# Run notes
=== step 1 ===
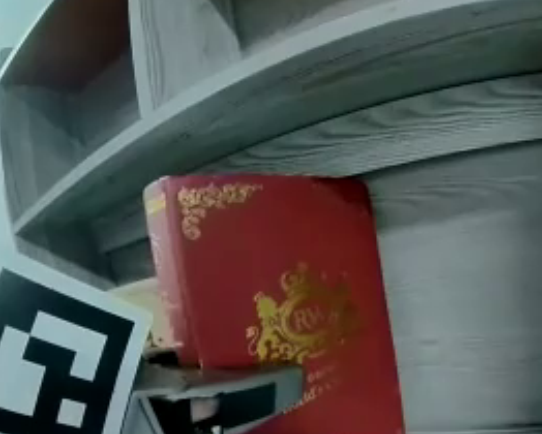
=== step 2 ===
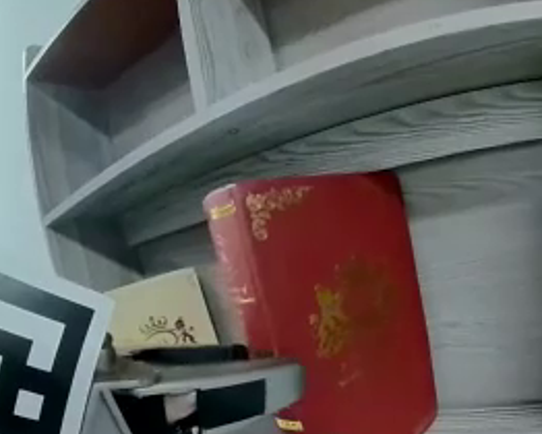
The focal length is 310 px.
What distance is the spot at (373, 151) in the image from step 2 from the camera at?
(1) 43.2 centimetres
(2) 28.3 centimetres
(2) 28.3 centimetres

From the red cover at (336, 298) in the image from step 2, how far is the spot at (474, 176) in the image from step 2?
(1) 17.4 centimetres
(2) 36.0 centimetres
(1) 17.4 centimetres

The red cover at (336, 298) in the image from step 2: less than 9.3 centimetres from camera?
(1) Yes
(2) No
(2) No

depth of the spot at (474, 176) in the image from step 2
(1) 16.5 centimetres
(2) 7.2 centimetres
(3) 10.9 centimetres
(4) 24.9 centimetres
(4) 24.9 centimetres

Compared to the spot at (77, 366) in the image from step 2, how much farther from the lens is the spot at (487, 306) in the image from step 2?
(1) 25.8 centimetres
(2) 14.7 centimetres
(2) 14.7 centimetres

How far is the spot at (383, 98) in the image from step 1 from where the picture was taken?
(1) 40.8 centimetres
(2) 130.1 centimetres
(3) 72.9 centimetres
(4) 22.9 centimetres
(4) 22.9 centimetres

